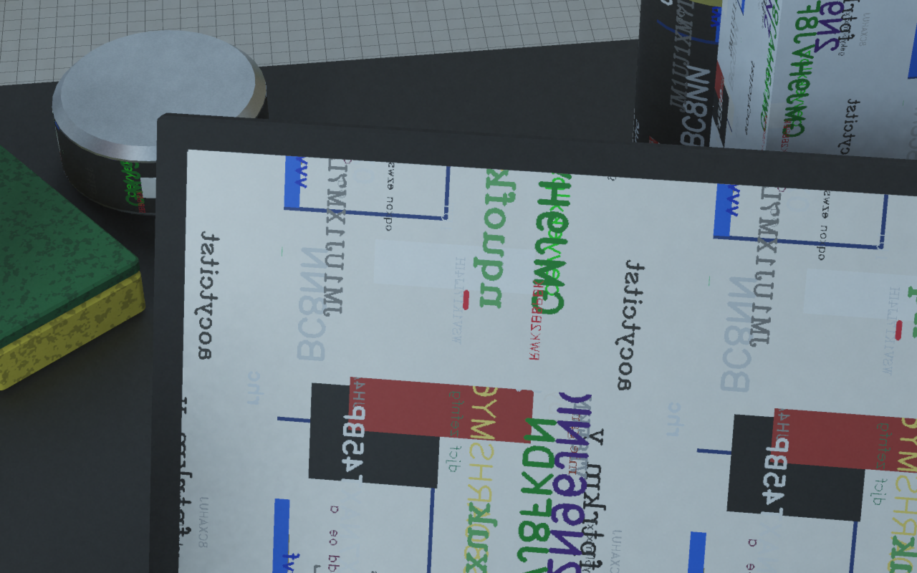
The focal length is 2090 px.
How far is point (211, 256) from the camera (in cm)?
59.3
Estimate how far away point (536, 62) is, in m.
0.899
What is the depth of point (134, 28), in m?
2.113
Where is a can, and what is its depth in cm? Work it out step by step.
Position in the image: (131, 101)
Edge pixels: (68, 179), (227, 43)
Size in pixels = sqrt((227 - 68)**2 + (179 - 43)**2) = 209 px
Physical size ~ 8.6 cm
Depth = focal length * physical size / size in pixels = 2090 * 8.6 / 209 = 86.0 cm
